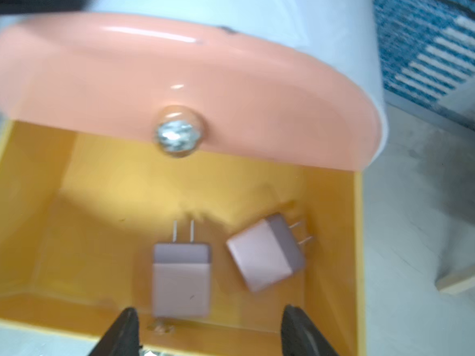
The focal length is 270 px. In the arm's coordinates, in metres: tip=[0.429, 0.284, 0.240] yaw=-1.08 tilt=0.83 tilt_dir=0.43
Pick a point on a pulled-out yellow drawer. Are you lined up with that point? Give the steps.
Pulled-out yellow drawer: pixel (4, 214)
Going straight down, the gripper lands at: (201, 302)
Error right in the picture ≈ -0.124 m
Error up in the picture ≈ 0.047 m
Picture right, in the arm's axes = (cos(yaw), sin(yaw)) = (cos(-1.08), sin(-1.08)) = (0.471, -0.882)
Picture up, in the arm's axes = (-sin(yaw), cos(yaw)) = (0.882, 0.471)
Move = error right · picture right + error up · picture up = -0.124 · (0.471, -0.882) + 0.047 · (0.882, 0.471) = (-0.017, 0.132) m
New position = tip + move = (0.429, 0.284) + (-0.017, 0.132) = (0.412, 0.416) m
Distance to move = √((-0.017)² + 0.132²) = 0.133 m
Lined up (within 0.02 m)? 0.133 ≥ 0.02, so no
